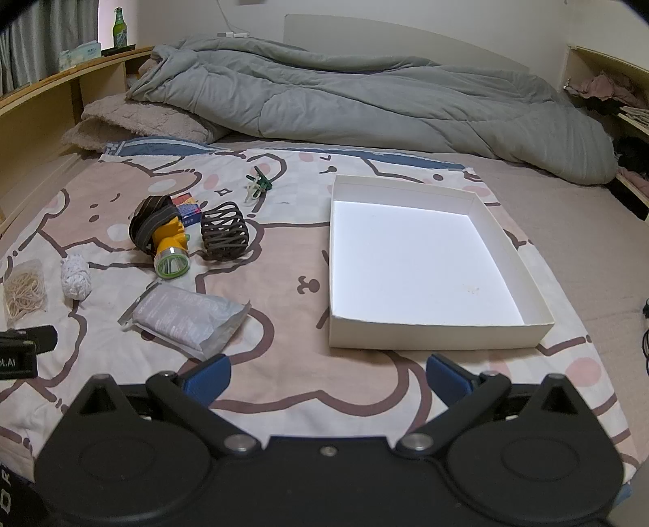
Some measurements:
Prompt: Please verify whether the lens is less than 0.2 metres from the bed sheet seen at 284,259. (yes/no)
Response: No

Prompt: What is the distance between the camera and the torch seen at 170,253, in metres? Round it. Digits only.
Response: 0.34

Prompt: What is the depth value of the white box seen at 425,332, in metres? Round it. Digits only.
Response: 0.28

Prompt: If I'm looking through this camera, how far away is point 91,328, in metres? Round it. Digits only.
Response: 0.28

